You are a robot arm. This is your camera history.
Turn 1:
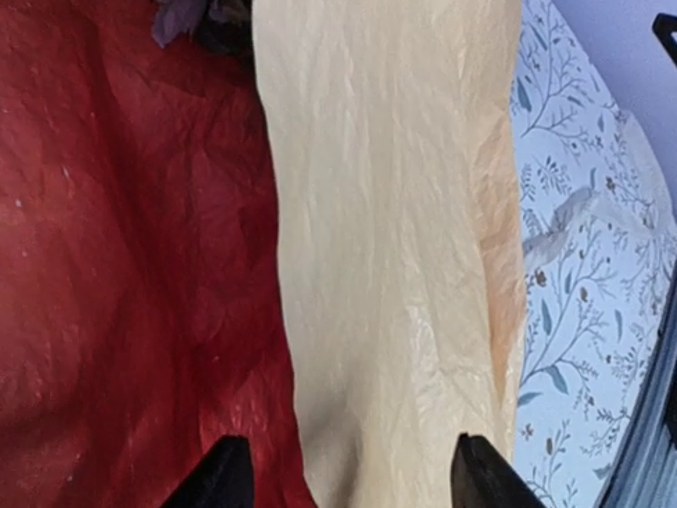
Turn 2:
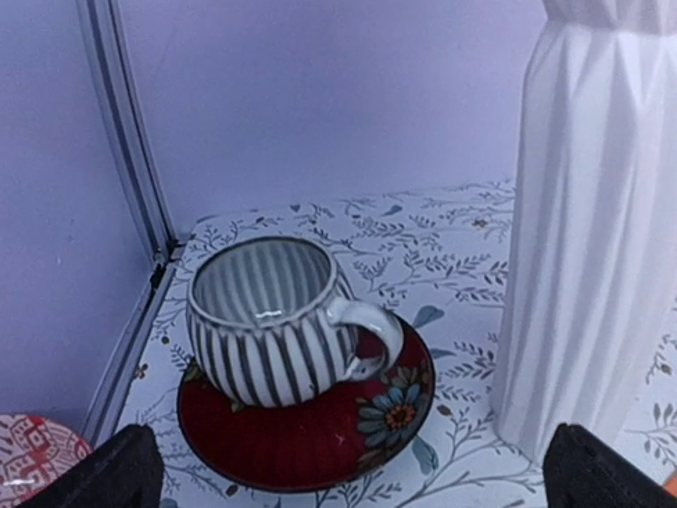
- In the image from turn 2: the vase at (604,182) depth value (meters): 0.138
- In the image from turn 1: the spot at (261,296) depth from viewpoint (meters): 0.175
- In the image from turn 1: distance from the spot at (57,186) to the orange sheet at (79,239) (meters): 0.016
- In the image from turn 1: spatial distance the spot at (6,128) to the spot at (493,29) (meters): 0.242
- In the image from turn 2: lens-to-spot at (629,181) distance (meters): 0.132
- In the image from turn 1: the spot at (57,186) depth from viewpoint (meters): 0.113
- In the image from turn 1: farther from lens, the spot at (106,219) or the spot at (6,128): spot at (106,219)
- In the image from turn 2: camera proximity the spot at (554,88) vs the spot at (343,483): spot at (554,88)
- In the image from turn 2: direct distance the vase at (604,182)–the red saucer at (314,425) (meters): 0.204
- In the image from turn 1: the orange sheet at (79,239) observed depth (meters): 0.115
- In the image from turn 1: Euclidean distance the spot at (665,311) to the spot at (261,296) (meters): 0.445
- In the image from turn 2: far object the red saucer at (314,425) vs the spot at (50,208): spot at (50,208)
